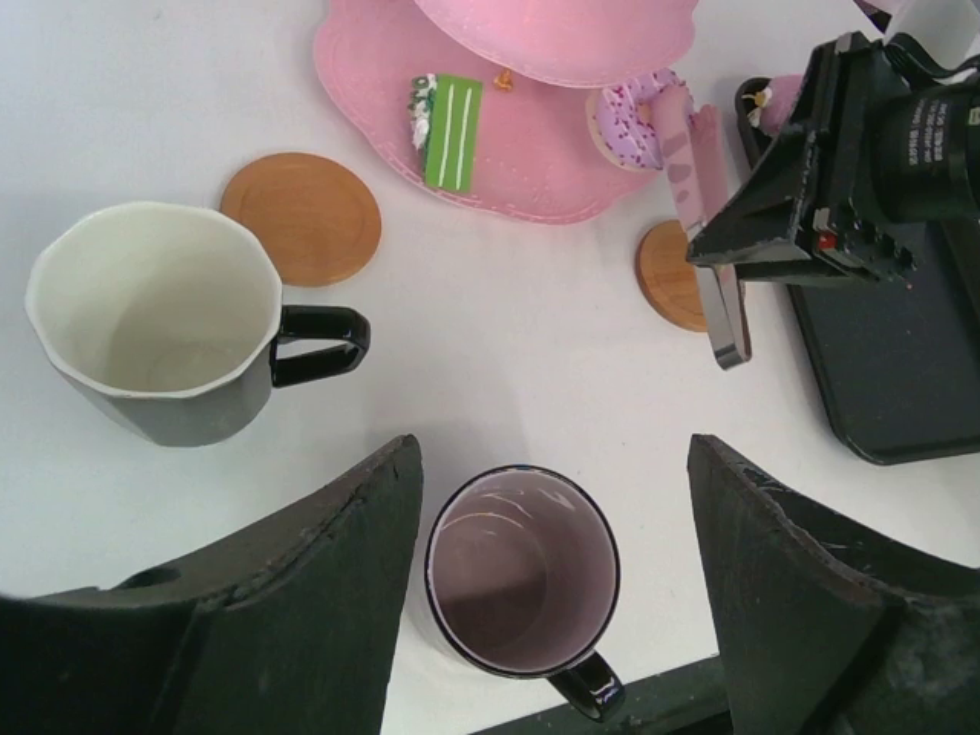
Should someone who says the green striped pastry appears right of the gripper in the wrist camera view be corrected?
yes
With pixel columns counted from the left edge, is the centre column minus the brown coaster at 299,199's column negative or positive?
positive
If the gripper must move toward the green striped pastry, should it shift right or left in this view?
left
